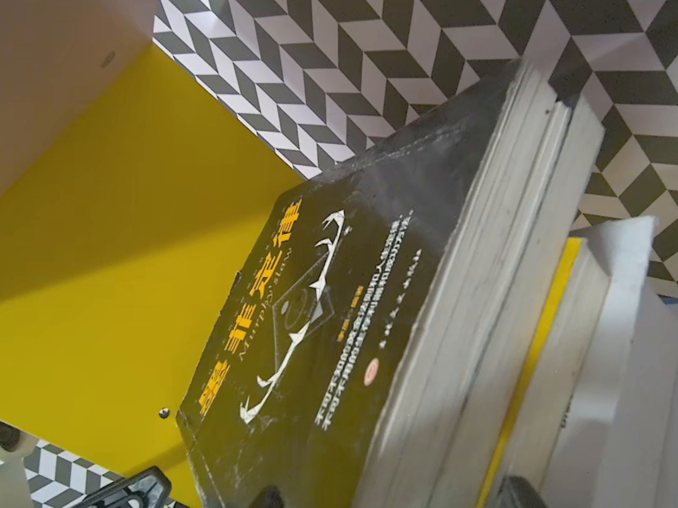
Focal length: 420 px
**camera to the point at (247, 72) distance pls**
~35.6cm

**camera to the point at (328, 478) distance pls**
~9.2cm

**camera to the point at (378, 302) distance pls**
~10.9cm

